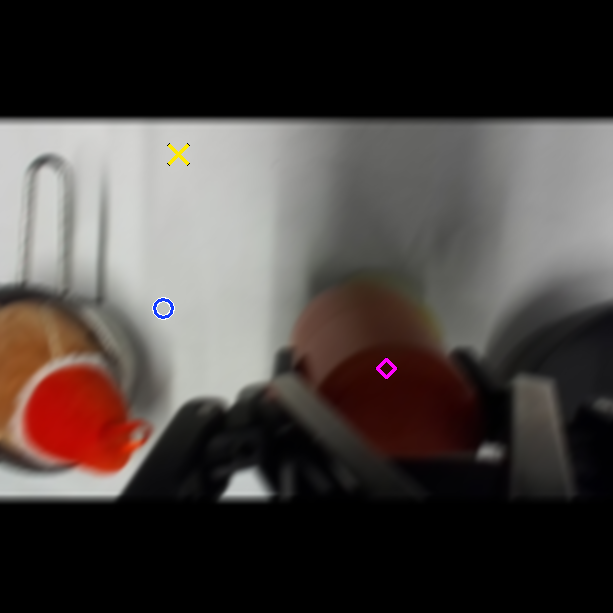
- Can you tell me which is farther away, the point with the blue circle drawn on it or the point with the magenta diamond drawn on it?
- the point with the blue circle drawn on it
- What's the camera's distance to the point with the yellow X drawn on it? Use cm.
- approximately 26.4 cm
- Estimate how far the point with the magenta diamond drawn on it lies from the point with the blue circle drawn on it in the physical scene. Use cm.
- approximately 21.3 cm
